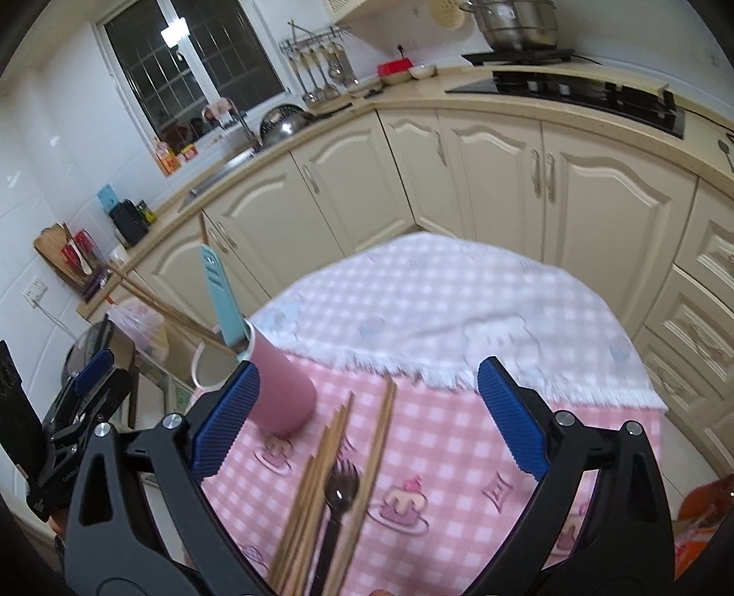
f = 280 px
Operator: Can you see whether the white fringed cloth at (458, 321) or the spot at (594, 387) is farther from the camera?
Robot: the white fringed cloth at (458, 321)
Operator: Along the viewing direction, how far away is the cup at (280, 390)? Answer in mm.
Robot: 241 mm
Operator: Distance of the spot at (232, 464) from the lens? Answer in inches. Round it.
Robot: 10 in
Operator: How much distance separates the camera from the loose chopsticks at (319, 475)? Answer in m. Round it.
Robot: 0.22 m
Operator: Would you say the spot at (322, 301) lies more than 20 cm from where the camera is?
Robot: yes
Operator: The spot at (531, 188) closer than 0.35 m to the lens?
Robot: no
